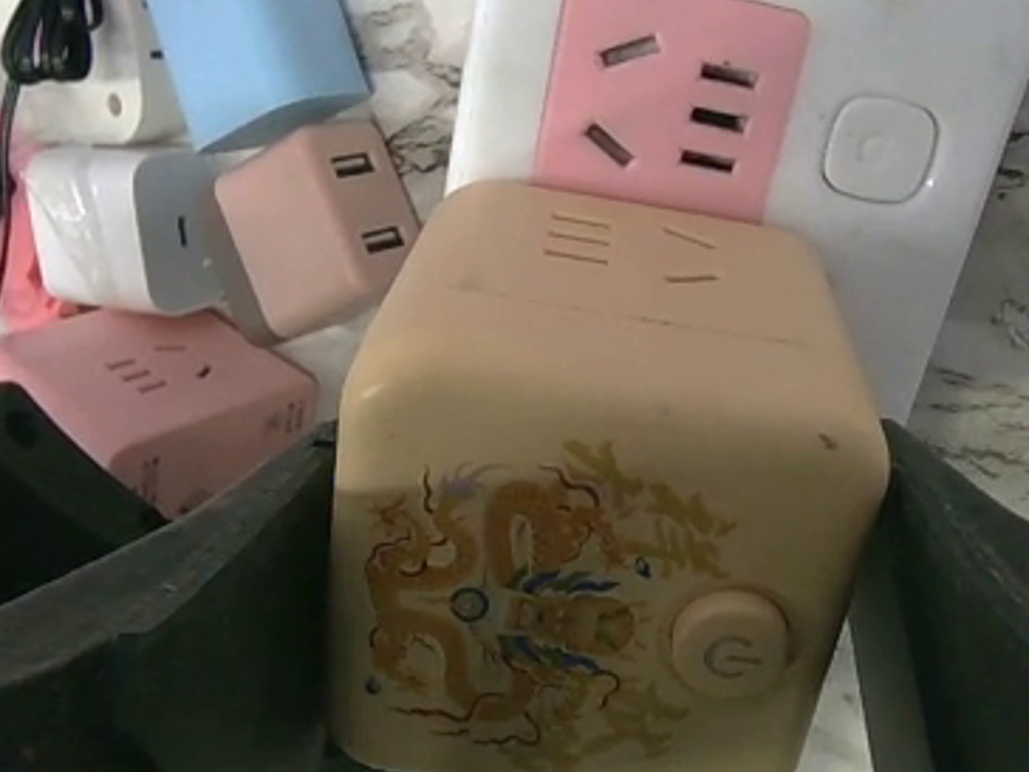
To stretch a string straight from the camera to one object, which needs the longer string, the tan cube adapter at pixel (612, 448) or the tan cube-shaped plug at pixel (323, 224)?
the tan cube-shaped plug
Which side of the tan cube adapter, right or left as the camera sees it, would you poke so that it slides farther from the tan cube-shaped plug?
left
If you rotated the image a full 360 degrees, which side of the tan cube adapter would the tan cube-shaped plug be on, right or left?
left
